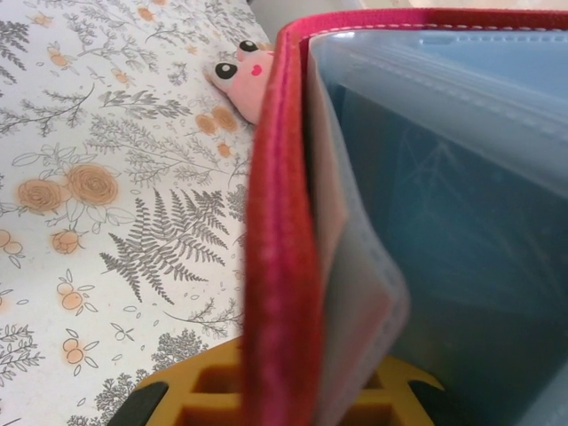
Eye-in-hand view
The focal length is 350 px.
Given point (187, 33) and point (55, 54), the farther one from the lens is point (187, 33).
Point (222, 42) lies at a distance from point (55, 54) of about 0.284 m.
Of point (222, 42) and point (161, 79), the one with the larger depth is point (222, 42).
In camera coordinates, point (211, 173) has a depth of 0.399 m.
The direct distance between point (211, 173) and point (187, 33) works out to 0.235 m.
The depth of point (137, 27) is 0.417 m.
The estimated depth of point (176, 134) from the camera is 0.386 m.
